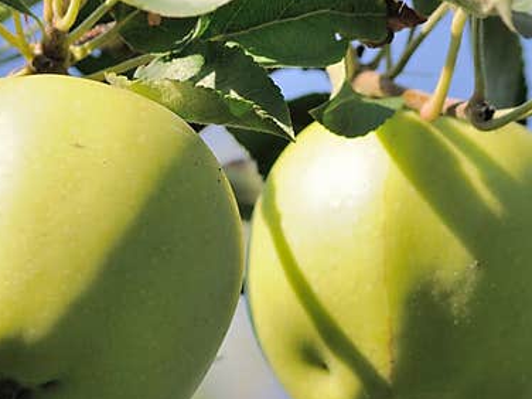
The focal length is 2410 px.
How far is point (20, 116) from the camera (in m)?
0.446
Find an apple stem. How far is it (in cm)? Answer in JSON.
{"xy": [446, 67], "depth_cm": 50.8}
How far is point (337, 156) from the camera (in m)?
0.494
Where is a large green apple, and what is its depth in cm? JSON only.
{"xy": [48, 273], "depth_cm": 43.1}
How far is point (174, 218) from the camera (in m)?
0.441
